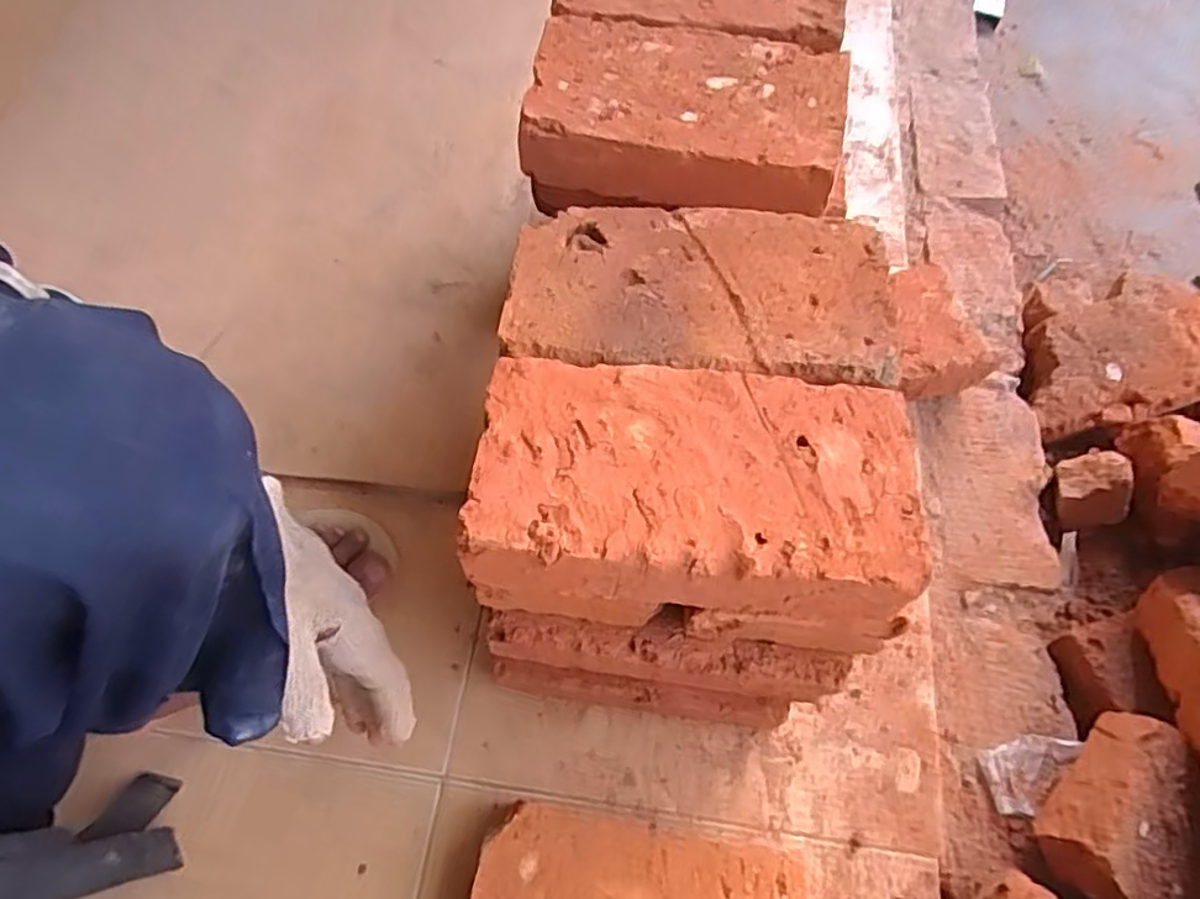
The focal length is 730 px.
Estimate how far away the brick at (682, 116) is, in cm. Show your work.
Edges: (520, 108), (842, 139)
Physical span: about 20.2 cm
Apparent span = sqrt((842 - 520)^2 + (139 - 108)^2) = 323 px
Distance from the camera = focal length * physical span / apparent span = 730 * 20.2 / 323 = 45.7 cm
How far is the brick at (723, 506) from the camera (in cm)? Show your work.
Edges: (466, 494), (930, 554)
Physical span: about 22.6 cm
Apparent span = sqrt((930 - 466)^2 + (554 - 494)^2) = 468 px
Distance from the camera = focal length * physical span / apparent span = 730 * 22.6 / 468 = 35.3 cm
